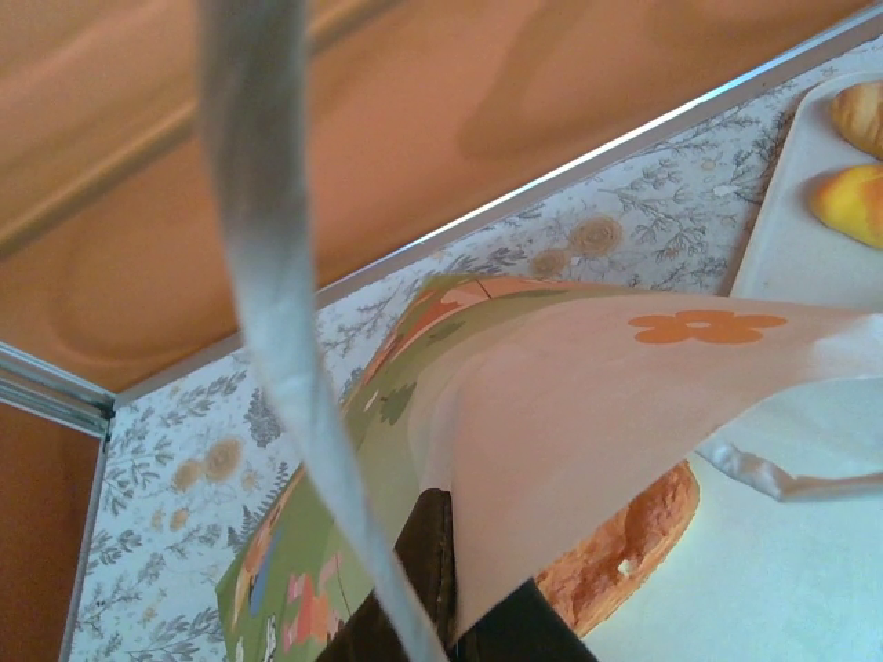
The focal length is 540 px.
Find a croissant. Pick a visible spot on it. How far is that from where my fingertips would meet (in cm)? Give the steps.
Where the fingertips would meet: pixel (451, 515), depth ≈ 9.6 cm
Croissant: pixel (857, 109), depth ≈ 33.3 cm
Forward = object depth - fingertip depth = 33.3 - 9.6 = 23.7 cm
Right of the fingertips ≈ 25.8 cm
Down from the fingertips ≈ -17.0 cm
Straight-line distance = sqrt(forward^2 + right^2 + down^2) = sqrt(23.7^2 + 25.8^2 + (-17.0)^2) = 38.9 cm
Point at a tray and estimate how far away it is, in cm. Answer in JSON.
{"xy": [798, 261], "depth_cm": 32.7}
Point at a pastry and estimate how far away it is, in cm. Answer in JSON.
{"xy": [604, 568], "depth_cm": 24.6}
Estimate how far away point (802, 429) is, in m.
0.282
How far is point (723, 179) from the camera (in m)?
0.383
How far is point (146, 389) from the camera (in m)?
0.566
